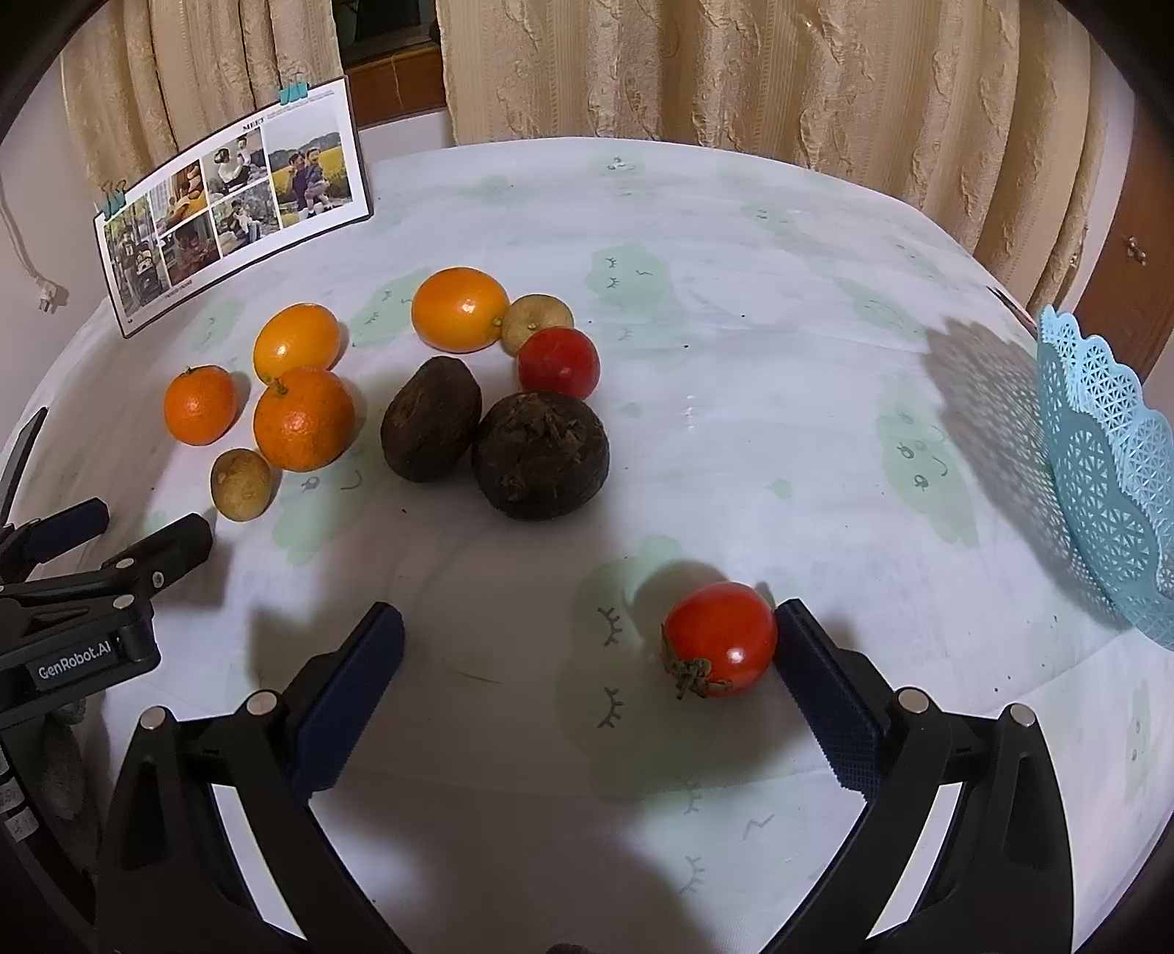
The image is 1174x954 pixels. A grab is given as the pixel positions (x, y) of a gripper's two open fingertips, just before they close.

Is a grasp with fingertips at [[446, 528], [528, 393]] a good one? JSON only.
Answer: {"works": true}

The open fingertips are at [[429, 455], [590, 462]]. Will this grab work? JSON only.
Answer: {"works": false, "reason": "too_narrow"}

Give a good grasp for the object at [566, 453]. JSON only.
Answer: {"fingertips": [[409, 524], [503, 378]]}

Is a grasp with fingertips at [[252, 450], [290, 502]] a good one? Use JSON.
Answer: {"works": true}

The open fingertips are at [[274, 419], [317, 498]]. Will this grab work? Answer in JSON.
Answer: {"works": true}

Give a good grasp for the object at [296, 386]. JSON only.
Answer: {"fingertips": [[207, 513], [373, 401]]}

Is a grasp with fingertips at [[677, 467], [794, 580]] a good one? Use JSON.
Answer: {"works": false, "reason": "misses"}

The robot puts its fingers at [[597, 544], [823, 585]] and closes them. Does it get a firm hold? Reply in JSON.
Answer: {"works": false, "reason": "slips"}

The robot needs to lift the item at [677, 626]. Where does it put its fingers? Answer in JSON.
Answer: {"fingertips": [[642, 587], [779, 713]]}

